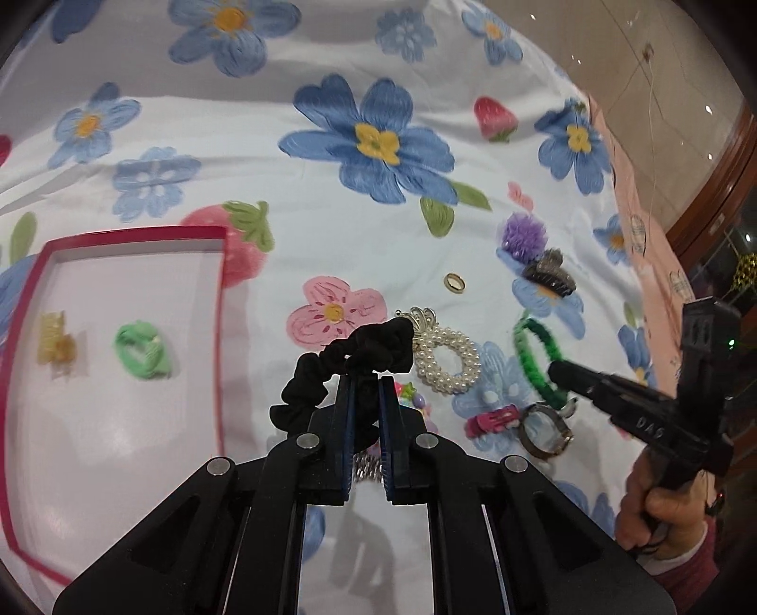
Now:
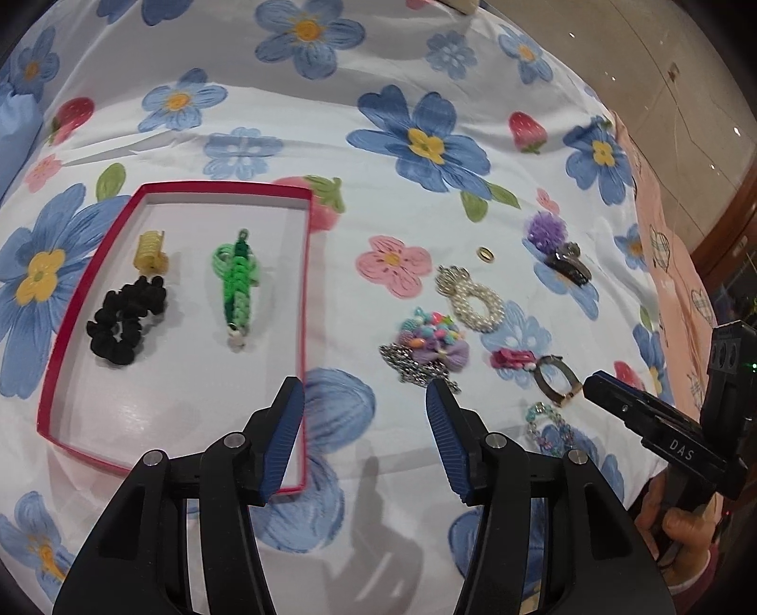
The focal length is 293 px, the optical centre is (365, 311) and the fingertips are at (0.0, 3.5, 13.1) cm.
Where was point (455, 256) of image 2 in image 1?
[416, 292]
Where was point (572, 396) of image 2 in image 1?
[563, 449]
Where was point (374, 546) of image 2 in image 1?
out of view
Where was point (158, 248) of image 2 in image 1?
[59, 335]
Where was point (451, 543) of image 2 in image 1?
out of view
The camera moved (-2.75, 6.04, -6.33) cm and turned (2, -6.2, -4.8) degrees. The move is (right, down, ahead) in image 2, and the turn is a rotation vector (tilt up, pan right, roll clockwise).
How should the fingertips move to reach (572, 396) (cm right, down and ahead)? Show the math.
Match in image 1: (563, 449)
Lens distortion: too large to triangulate
Estimated depth: about 23.6 cm
Right of the camera: about 21.4 cm
Down from the camera: about 8.8 cm
Offset = (right, down, depth) - fingertips = (21.4, 8.8, 23.6) - (0.0, 3.5, 13.1) = (21.4, 5.3, 10.5) cm
Between the fingers? no
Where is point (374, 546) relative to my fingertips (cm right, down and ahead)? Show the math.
Match in image 1: out of view, so can't triangulate
Estimated depth: about 14.1 cm
Right of the camera: about 0.6 cm
Down from the camera: about 14.9 cm
Offset = (right, down, depth) - fingertips = (0.6, 14.9, 14.1) - (0.0, 3.5, 13.1) = (0.6, 11.4, 1.0) cm
Between the fingers? no
